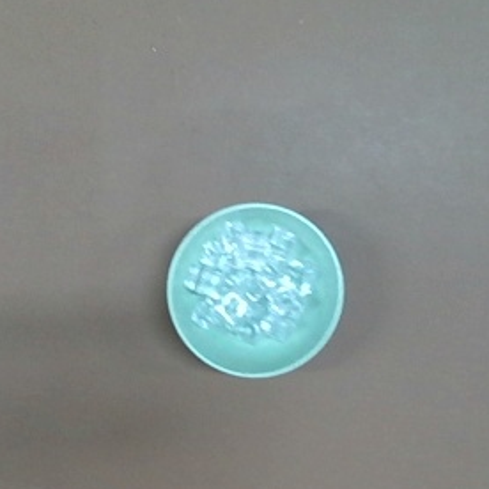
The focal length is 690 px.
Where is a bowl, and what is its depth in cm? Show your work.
Location: (254, 291)
Opposite edges: (165, 291), (344, 291)
Size in the image = 344 - 165 = 179 px
Physical size ≈ 14.5 cm
Depth = focal length · physical size / size in the image = 690 · 14.5 / 179 = 55.9 cm
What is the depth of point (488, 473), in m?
0.597
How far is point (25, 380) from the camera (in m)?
0.614
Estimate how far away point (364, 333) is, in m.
0.581
